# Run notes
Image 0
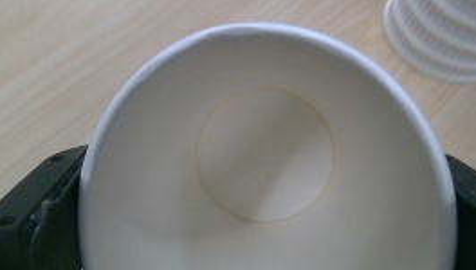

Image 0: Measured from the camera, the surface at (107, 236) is 86 mm away.
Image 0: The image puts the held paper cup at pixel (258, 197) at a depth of 129 mm.
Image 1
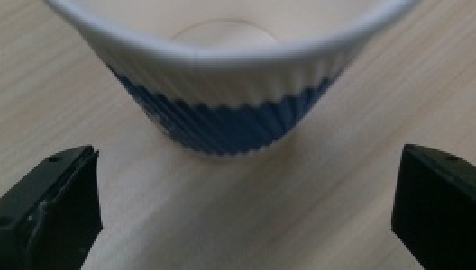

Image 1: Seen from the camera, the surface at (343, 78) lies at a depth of 157 mm.
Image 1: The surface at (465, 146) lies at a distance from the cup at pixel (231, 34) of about 97 mm.
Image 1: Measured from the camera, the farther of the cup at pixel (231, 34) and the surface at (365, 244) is the cup at pixel (231, 34).
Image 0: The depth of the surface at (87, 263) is 80 mm.
